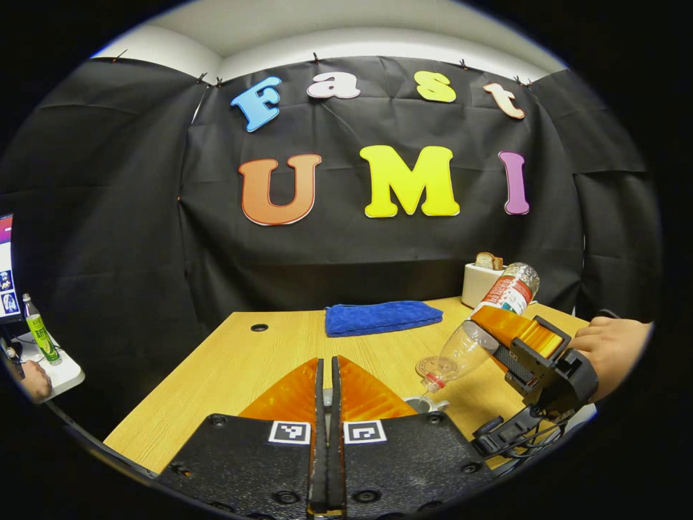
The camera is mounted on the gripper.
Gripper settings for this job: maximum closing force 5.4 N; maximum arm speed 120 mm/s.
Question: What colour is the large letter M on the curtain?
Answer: The letter M is yellow.

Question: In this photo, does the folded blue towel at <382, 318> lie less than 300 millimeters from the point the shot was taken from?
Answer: No.

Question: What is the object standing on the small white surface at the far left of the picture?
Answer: It is a bottle with a green label.

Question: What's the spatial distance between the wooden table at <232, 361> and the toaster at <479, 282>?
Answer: 733 millimeters.

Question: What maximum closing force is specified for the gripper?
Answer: 5.4 N

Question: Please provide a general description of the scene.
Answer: A wide-angle camera looks past the jaws of a gripper towards a wooden table in front of a black curtain decorated with large colourful letters. A second gripper, with a person's hand beside it, holds a tilted plastic bottle over the table. A blue towel and a white toaster containing bread are also on the table.

